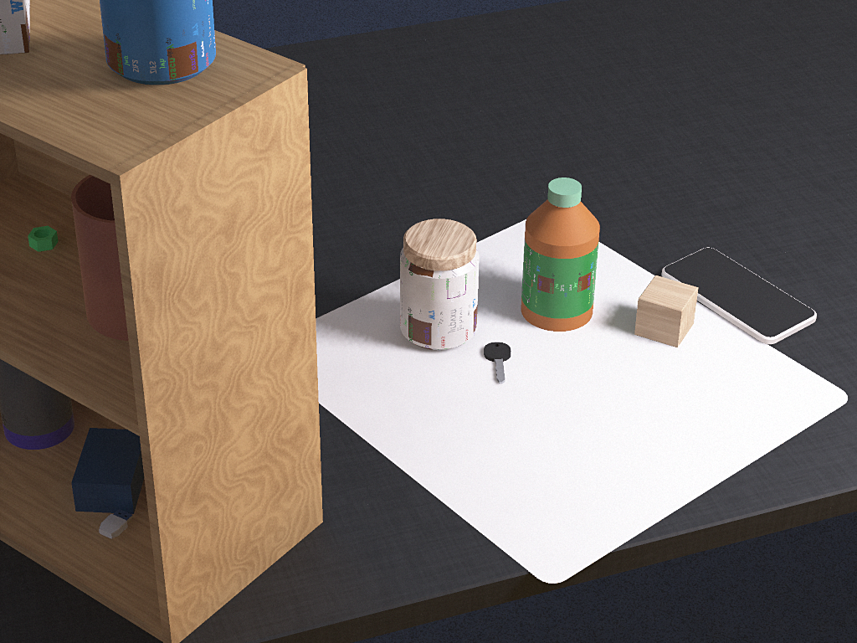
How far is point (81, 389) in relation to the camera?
3.963 feet

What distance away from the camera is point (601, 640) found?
2281 mm

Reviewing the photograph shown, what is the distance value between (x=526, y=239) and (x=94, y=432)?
1.409ft

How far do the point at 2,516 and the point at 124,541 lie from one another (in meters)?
0.105

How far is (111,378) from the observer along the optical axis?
3.996ft

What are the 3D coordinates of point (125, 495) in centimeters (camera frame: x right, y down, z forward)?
(-24.1, 13.9, 138.9)

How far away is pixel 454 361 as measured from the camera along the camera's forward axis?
5.190ft

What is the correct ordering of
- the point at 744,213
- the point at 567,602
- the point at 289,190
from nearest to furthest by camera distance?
1. the point at 289,190
2. the point at 744,213
3. the point at 567,602

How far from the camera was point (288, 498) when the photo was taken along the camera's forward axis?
135.2 cm

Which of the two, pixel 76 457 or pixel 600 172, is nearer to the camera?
pixel 76 457

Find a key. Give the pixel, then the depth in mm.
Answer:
(498, 357), 1581 mm

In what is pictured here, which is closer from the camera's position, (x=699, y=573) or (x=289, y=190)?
(x=289, y=190)

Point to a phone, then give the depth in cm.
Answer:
(741,295), 165.5 cm

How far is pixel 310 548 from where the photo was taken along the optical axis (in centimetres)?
138.4

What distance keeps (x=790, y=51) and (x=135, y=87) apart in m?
1.134

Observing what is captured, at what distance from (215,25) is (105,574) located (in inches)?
98.07

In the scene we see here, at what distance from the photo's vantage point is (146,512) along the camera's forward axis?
1402 millimetres

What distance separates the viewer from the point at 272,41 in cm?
363.2

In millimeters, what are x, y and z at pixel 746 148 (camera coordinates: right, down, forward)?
(346, -188, 1892)
